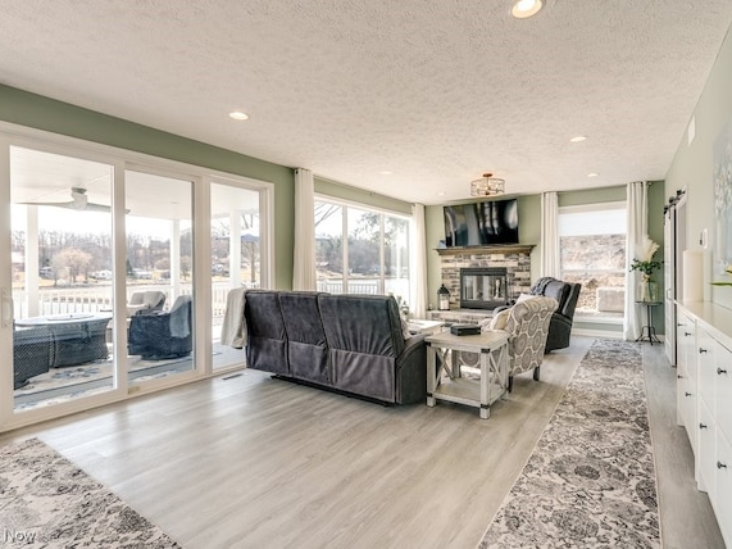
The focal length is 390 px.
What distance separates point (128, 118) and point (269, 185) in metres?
1.76

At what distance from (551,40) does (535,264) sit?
5.46 meters

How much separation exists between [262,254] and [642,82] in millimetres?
4229

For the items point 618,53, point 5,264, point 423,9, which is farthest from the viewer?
point 5,264

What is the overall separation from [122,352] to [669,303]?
6060mm

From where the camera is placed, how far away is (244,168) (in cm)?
486

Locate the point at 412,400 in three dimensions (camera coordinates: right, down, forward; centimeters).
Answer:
(40, 108, 337)

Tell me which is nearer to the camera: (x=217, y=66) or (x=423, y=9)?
(x=423, y=9)

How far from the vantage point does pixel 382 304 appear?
3.24m

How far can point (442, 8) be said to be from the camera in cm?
209

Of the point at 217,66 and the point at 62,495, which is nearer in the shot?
the point at 62,495

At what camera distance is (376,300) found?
327cm

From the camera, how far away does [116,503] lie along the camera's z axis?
207 centimetres

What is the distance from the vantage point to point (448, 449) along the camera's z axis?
2604 mm

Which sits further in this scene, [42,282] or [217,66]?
[42,282]

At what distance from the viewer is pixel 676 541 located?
1.70m

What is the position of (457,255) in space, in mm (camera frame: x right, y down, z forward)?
(1901, -389, 8179)

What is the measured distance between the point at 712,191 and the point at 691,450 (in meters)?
1.78

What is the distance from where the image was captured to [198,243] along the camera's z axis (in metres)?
4.35

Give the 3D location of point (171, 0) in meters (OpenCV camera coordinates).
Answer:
(-1.00, -1.41, 2.06)

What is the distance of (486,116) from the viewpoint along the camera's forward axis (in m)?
3.55

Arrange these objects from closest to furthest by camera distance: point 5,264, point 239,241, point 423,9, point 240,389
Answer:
point 423,9 < point 5,264 < point 240,389 < point 239,241

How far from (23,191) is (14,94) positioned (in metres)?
0.73
